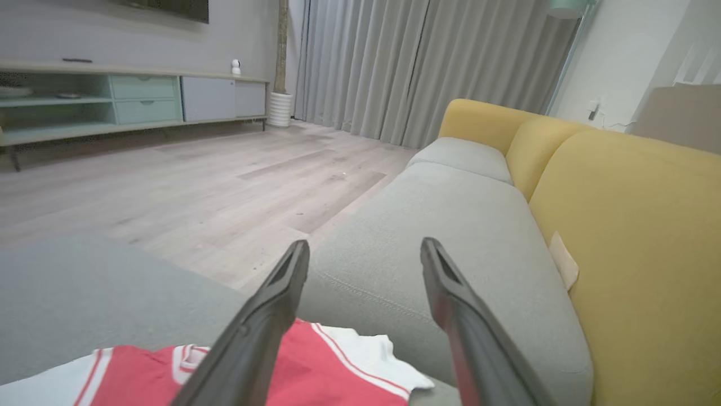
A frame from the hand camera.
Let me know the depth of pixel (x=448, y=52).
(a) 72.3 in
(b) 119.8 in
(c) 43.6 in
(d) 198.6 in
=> b
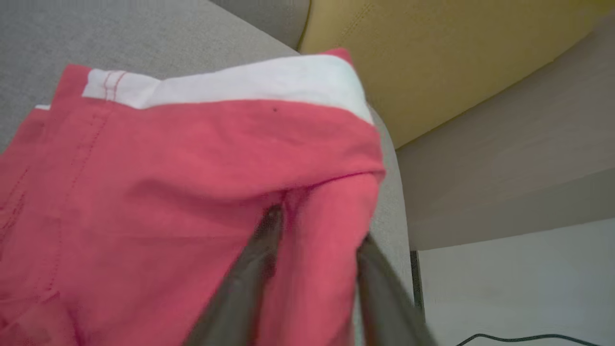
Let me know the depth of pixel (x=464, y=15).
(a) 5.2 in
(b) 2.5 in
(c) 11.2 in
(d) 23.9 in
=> c
